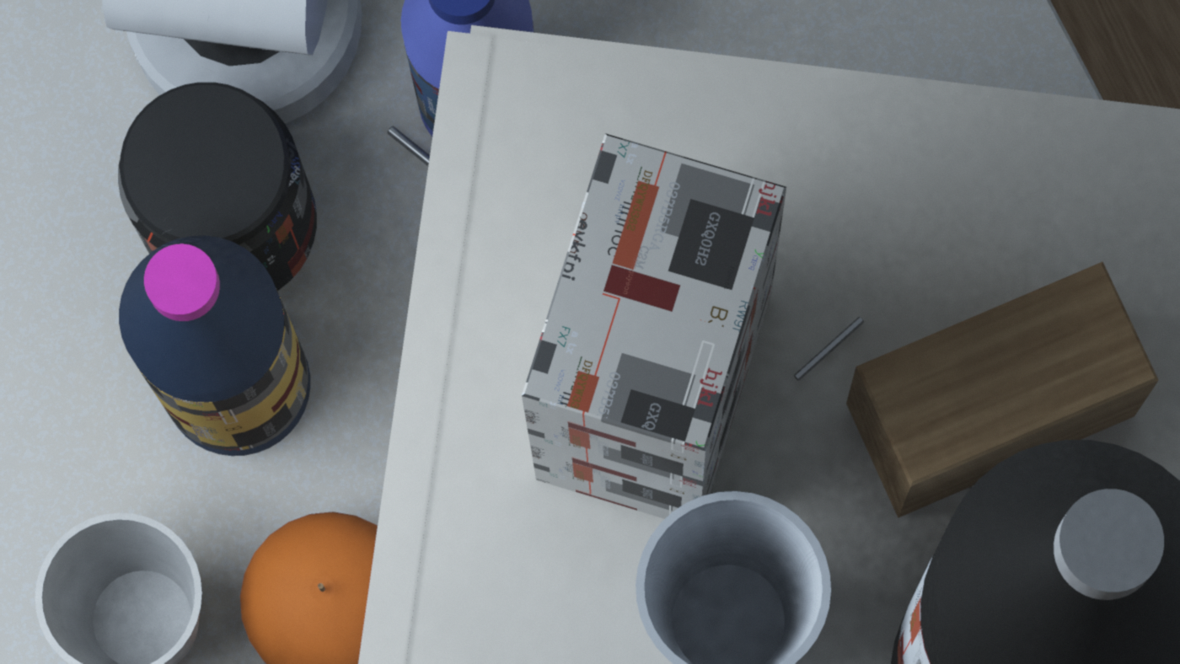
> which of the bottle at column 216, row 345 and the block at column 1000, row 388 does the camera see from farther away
the bottle
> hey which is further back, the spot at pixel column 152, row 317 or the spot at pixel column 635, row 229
the spot at pixel column 152, row 317
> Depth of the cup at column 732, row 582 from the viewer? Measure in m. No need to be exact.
approx. 1.4 m
